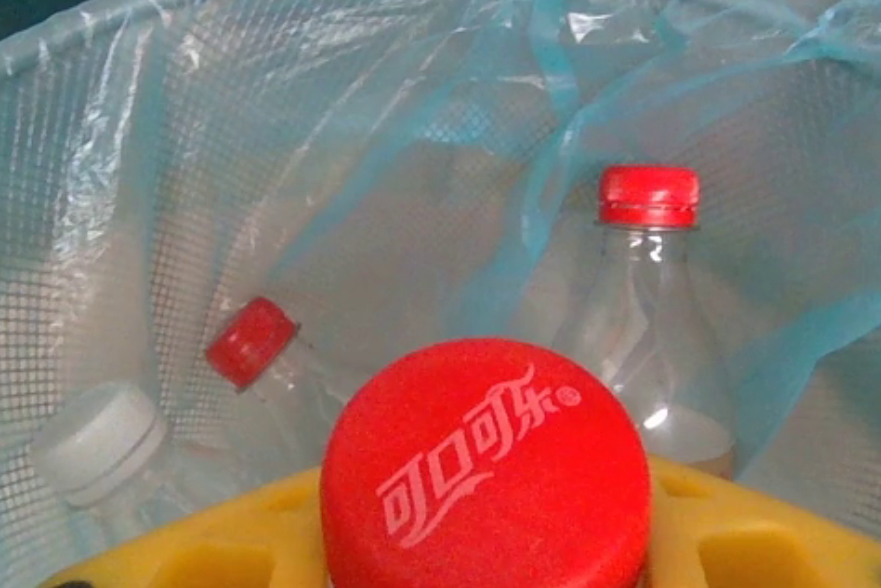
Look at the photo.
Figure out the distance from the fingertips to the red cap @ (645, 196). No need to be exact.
Estimated at 14 centimetres.
